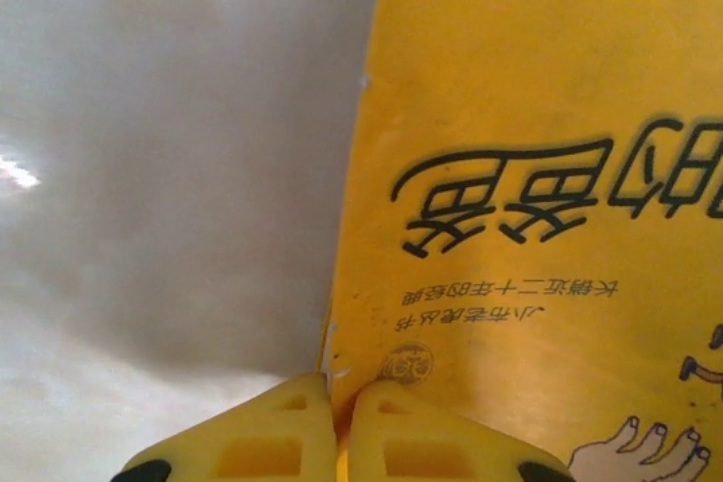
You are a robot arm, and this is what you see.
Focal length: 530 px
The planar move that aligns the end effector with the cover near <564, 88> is 0.03 m right and 0.05 m up.
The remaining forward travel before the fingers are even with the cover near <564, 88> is 0.01 m.
